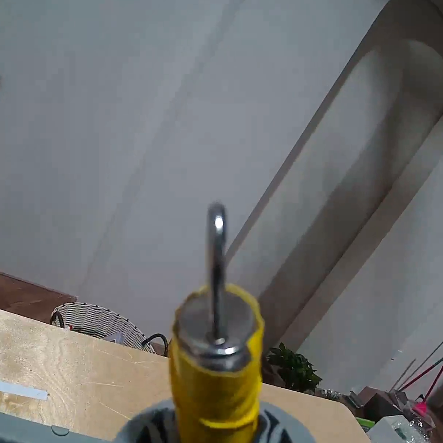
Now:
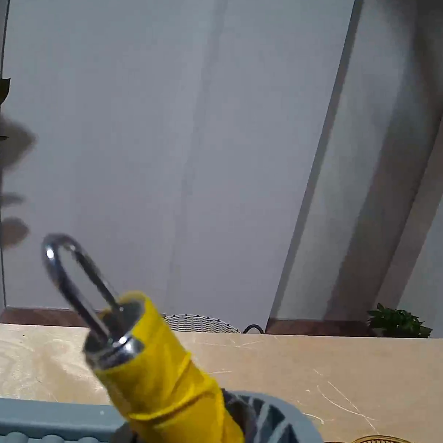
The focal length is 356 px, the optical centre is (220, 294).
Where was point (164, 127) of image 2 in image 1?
[132, 116]
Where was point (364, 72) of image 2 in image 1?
[331, 131]
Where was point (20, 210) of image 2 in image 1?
out of view
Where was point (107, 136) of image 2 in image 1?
[72, 104]
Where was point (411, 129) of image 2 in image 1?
[356, 196]
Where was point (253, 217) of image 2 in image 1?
[191, 230]
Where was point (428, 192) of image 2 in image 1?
[353, 257]
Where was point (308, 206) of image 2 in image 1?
[245, 235]
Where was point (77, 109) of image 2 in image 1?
[51, 68]
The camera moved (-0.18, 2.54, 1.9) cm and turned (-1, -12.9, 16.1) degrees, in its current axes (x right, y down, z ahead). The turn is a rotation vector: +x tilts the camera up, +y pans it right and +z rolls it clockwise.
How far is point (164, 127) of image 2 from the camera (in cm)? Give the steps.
In image 1: (132, 116)
Lens distortion: too large to triangulate
Depth by eye ≈ 147.5 cm
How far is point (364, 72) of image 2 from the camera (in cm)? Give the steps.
In image 1: (331, 131)
Lens distortion: too large to triangulate
Depth by eye ≈ 155.3 cm
